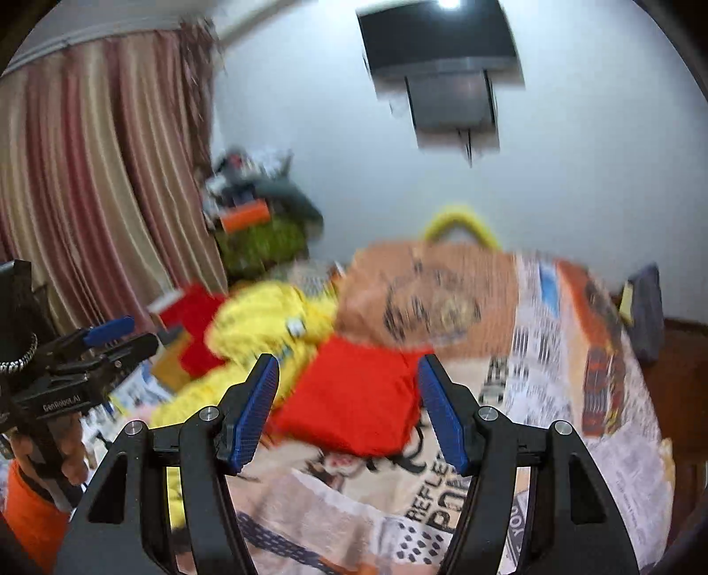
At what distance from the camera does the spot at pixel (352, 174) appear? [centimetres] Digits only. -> 144
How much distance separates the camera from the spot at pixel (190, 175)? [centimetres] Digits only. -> 148
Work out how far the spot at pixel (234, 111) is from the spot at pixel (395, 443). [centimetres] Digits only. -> 216
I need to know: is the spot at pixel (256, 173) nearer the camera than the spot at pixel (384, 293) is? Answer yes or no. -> no
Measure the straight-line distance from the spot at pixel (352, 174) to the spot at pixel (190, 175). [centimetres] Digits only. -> 107
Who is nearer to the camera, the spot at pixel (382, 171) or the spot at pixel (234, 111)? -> spot at pixel (382, 171)
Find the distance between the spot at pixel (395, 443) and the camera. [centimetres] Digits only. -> 33
